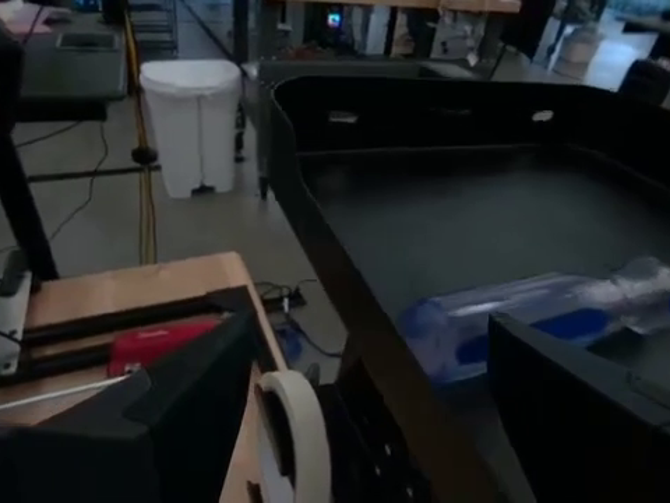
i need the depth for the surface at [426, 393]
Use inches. Around 4.0 inches.
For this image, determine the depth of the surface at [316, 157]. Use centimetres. It's roughly 21.9 centimetres from the lens.
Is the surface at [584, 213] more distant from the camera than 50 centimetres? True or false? false
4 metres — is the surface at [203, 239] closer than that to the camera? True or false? true
